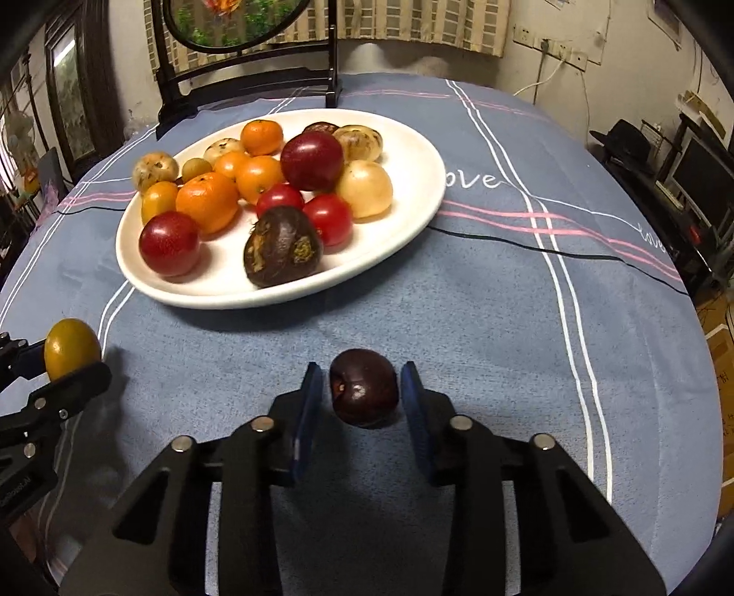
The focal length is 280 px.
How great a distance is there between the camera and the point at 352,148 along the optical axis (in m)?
0.199

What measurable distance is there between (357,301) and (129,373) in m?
0.144

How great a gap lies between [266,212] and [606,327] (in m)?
0.220

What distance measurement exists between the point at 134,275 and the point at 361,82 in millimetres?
541

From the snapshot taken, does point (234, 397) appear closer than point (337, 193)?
Yes

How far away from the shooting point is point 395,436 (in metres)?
0.110

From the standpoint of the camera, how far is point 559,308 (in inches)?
5.68

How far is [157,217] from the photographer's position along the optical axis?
127mm

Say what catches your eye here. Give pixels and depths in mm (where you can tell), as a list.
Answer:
- striped cloth (527, 321): 141 mm
- small dark purple fruit (363, 388): 104 mm
- yellow fruit (71, 348)

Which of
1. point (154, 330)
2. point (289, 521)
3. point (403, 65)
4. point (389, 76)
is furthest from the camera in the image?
point (403, 65)

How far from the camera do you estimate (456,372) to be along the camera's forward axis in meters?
0.125

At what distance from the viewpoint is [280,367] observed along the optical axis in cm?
12.7

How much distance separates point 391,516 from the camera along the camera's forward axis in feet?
0.292

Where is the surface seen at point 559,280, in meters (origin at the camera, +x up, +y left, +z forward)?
(0.013, -0.130, 0.155)

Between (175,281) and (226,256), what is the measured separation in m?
0.038

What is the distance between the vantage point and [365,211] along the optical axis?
0.169 m

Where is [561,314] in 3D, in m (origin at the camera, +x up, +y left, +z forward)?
(-0.009, -0.121, 0.143)

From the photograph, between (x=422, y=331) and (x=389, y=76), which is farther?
(x=389, y=76)
